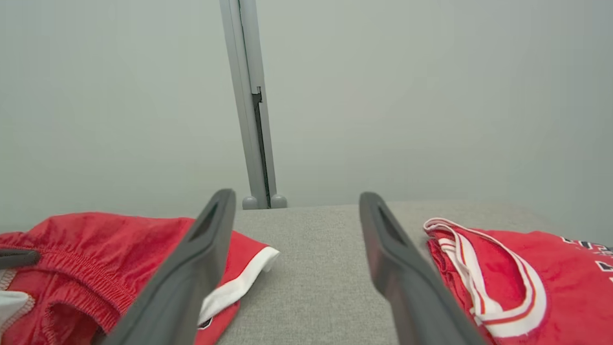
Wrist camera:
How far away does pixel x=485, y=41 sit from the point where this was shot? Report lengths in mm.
606 mm

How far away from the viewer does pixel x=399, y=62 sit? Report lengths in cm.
63.0 cm

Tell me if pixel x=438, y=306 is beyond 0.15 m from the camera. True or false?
false

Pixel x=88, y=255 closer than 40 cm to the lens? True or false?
true

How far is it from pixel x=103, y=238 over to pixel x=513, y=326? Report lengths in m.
0.316 m

